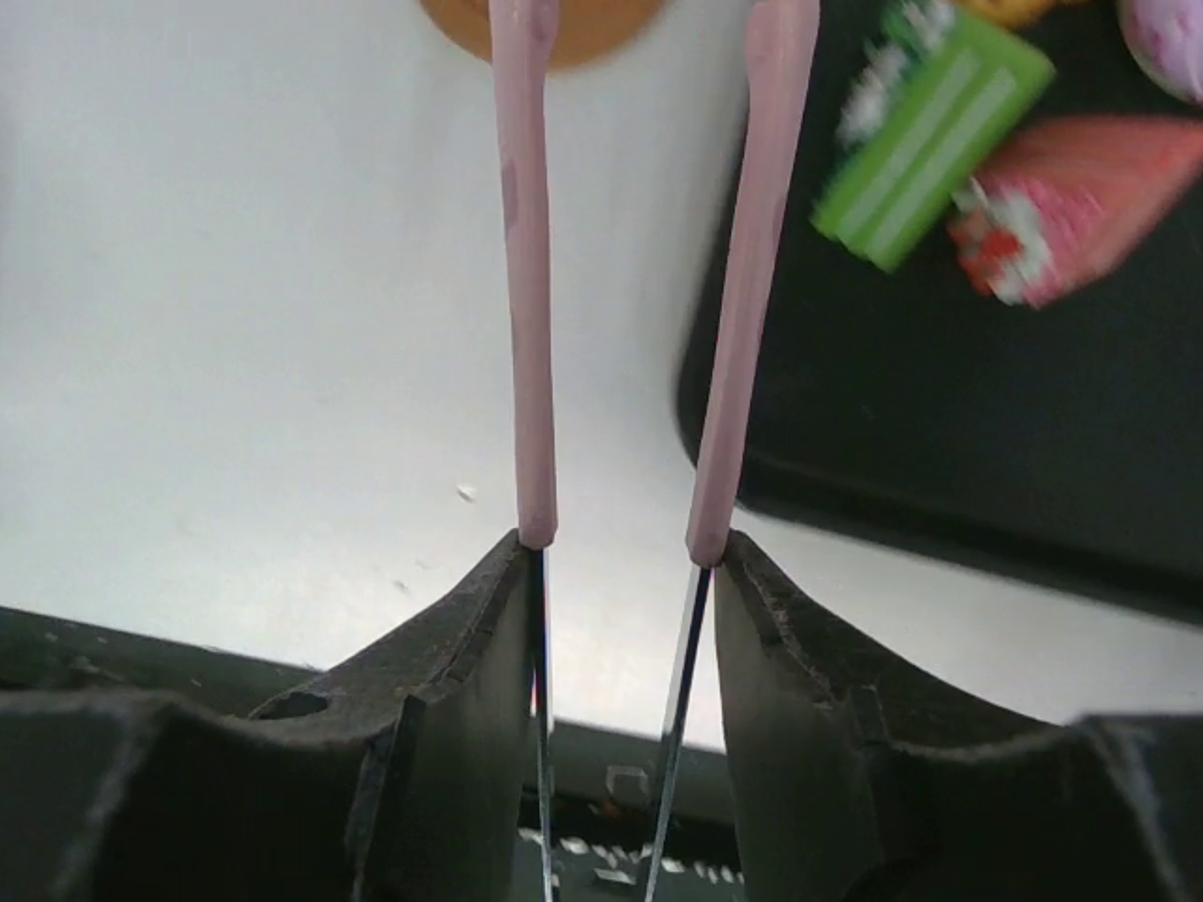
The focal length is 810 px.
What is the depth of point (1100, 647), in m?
0.277
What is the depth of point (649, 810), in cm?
28.2
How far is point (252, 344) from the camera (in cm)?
26.3
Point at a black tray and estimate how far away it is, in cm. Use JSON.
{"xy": [1147, 446], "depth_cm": 26.9}
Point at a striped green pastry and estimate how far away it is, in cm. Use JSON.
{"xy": [953, 79], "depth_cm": 21.9}
